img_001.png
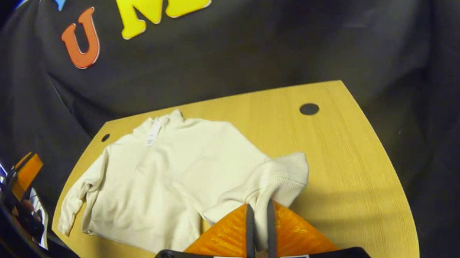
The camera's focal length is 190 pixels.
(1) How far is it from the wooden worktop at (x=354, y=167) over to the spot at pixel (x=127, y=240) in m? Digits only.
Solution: 0.535
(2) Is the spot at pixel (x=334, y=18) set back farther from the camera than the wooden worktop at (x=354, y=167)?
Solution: Yes
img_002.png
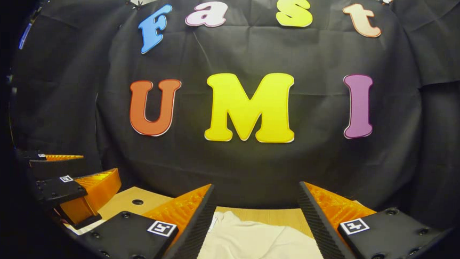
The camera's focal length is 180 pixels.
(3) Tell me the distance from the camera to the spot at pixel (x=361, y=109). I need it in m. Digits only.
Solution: 0.579
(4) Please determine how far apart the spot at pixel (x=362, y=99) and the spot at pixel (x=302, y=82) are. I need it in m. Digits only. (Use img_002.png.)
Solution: 0.300
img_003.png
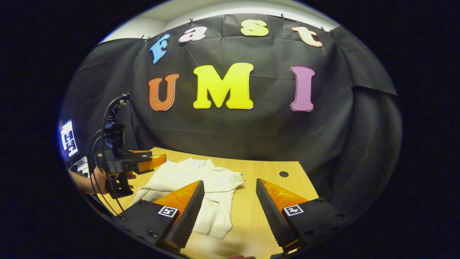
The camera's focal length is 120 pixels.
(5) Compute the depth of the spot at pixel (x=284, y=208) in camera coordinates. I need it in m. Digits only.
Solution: 0.068
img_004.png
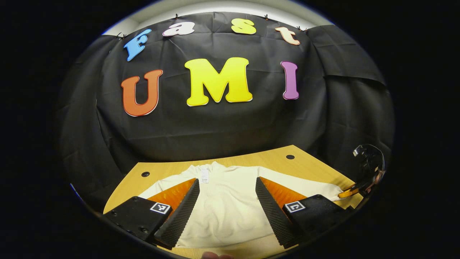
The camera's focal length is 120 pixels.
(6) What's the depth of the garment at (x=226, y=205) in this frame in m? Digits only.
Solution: 0.271
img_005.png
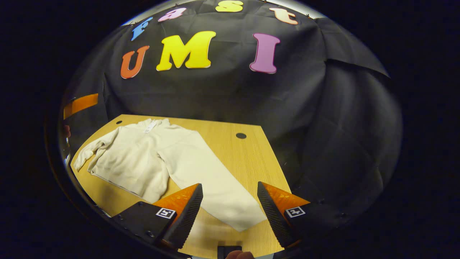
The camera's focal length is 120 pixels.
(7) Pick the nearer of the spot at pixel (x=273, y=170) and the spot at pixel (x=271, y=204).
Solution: spot at pixel (x=271, y=204)
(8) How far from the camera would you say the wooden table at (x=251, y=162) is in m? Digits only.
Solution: 0.430
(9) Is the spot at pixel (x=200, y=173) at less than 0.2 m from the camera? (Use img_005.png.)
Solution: No
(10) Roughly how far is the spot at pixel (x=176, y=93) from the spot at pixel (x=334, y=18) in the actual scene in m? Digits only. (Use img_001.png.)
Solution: 0.644
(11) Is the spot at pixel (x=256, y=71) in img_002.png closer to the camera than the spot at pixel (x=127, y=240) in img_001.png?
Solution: No
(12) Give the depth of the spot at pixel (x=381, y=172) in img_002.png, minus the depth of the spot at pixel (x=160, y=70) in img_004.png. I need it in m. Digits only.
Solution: 0.097
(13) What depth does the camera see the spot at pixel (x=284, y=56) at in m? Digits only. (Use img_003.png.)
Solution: 0.505
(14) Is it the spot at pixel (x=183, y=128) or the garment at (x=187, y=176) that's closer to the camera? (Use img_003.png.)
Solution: garment at (x=187, y=176)
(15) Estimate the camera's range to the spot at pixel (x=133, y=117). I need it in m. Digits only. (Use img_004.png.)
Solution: 0.499
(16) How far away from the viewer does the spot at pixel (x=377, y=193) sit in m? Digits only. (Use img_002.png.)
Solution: 0.572
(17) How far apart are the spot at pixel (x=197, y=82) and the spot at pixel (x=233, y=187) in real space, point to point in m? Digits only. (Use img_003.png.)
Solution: 0.699
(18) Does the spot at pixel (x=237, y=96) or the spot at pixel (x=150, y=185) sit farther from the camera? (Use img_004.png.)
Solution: spot at pixel (x=237, y=96)
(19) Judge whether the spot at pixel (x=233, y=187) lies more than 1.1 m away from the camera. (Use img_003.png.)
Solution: No
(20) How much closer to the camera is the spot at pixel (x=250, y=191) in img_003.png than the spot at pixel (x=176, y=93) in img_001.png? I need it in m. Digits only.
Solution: 0.270
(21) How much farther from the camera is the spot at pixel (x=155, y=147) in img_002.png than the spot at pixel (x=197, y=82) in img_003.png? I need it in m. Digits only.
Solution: 0.135
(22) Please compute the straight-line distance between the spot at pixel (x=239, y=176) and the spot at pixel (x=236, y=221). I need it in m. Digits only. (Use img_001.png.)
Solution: 0.282
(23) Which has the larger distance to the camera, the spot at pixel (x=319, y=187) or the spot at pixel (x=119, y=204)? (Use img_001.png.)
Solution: spot at pixel (x=119, y=204)
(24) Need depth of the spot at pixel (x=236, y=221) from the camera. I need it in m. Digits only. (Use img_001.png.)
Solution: 0.110
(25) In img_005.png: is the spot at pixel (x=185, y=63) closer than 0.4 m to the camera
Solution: No
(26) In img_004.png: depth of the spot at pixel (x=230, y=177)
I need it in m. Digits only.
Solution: 0.431
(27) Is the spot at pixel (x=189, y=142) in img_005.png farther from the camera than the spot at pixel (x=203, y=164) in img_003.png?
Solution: No
